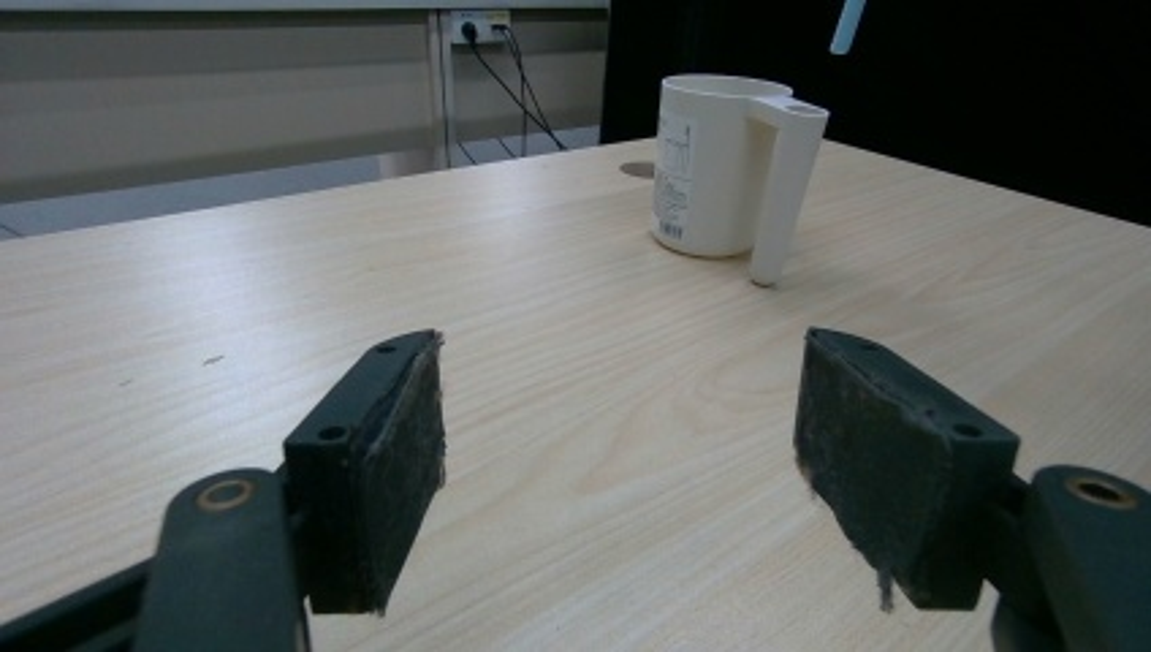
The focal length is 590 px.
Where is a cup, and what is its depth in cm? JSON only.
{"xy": [742, 131], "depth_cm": 32.0}
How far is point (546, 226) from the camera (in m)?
0.405
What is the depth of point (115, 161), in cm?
128.8
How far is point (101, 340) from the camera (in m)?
0.266
